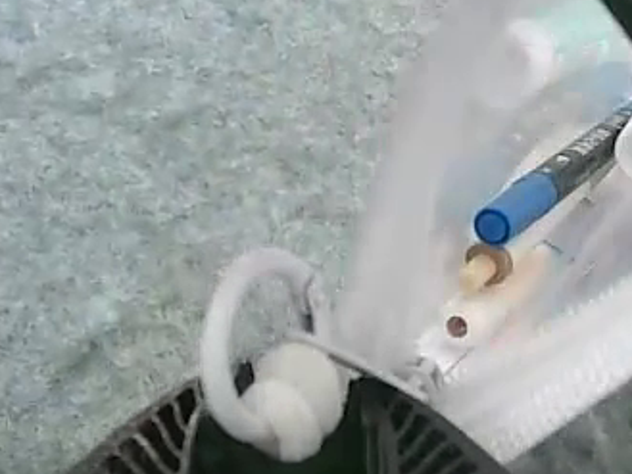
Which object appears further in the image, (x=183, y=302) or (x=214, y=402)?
(x=183, y=302)

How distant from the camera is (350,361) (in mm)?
128

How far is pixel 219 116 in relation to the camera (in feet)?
1.155

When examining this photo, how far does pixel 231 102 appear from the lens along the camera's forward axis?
0.357 metres

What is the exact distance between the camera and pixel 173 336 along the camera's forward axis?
0.965ft

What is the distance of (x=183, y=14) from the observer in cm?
38.2

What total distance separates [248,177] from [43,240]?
3.09 inches

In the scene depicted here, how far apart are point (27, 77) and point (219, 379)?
0.266m

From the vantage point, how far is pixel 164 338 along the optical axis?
0.293m

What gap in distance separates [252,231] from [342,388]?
7.90 inches

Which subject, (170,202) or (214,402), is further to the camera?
(170,202)

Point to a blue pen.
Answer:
[538, 198]

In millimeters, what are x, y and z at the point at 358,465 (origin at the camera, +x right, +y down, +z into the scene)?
(6, 32, 122)

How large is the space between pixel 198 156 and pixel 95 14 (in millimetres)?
89

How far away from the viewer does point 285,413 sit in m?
0.117

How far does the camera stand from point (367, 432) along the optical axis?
120 millimetres

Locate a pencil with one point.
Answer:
(481,271)

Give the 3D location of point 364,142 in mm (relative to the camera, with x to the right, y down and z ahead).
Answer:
(20, -39, 354)

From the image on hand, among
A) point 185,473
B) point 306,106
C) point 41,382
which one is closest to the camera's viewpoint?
point 185,473
